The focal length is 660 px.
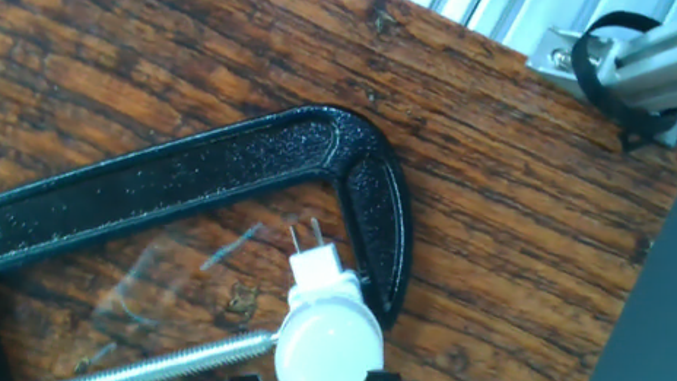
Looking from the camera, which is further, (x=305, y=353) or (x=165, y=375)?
(x=165, y=375)

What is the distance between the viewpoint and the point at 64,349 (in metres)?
0.39

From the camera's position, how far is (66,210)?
382 millimetres

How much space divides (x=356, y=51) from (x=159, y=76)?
0.12m

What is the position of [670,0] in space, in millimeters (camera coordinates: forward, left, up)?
(404, -200, 114)

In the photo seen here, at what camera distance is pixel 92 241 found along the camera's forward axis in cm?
38.0

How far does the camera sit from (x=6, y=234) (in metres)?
0.38

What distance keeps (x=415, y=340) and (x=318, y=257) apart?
80 mm

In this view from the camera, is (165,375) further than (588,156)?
No

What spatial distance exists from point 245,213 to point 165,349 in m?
0.10

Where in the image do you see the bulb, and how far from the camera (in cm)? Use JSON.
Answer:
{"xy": [329, 351], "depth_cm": 28.5}

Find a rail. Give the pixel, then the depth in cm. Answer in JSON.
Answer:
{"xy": [620, 69], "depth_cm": 35.0}

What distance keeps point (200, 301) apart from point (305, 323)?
0.12 meters

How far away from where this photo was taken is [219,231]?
39.7cm

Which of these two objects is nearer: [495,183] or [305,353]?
[305,353]

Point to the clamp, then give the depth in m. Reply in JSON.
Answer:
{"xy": [146, 177], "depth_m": 0.384}

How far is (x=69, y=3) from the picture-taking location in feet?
1.29

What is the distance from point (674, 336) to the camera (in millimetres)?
562

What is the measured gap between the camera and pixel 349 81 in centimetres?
39.8

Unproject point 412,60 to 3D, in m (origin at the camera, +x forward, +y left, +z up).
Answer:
(0.399, -0.044, 0.078)
